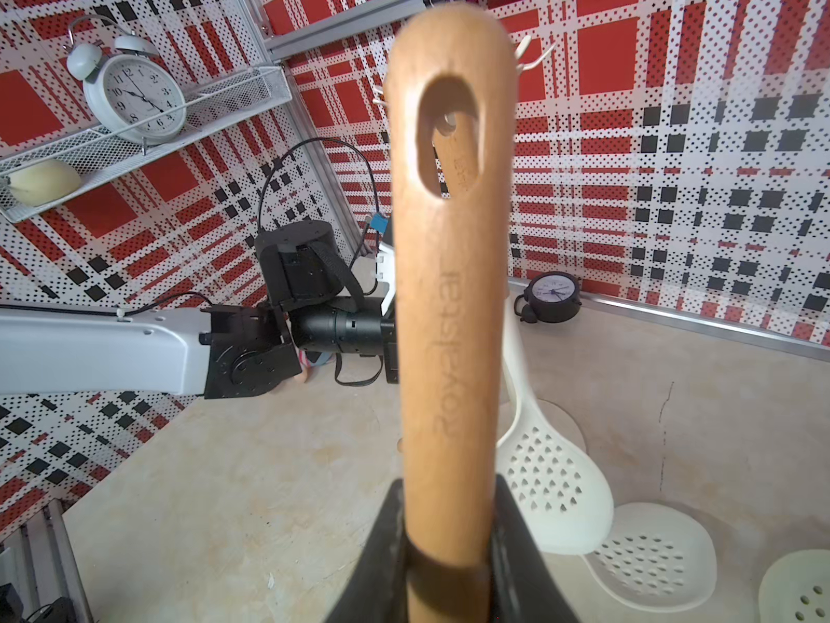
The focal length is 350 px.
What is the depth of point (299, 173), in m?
0.830
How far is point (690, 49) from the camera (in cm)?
38.1
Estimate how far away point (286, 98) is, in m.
0.667
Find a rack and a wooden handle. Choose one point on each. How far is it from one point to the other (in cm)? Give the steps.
Rack: pixel (104, 157), depth ~ 51.6 cm
Wooden handle: pixel (453, 66), depth ~ 4.9 cm
Difference in the image plane ~ 53.6 cm
Depth difference = 51.6 - 4.9 = 46.7 cm
Distance = sqrt(difference in the image plane**2 + depth difference**2) = sqrt(53.6**2 + 46.7**2) = 71.1 cm
